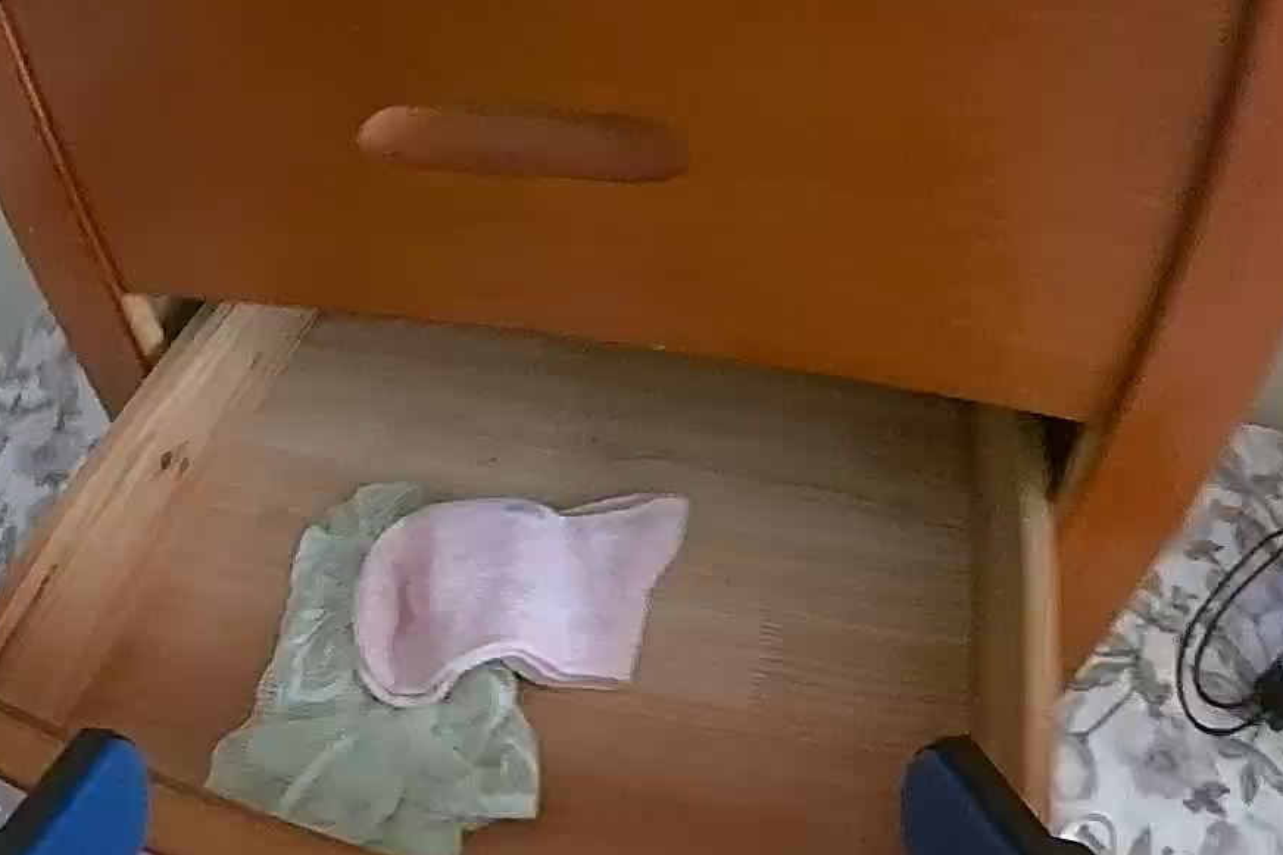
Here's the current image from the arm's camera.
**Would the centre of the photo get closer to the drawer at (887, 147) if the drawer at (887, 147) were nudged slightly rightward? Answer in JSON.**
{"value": "no"}

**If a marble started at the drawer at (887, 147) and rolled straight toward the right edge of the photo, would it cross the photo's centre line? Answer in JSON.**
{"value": "no"}

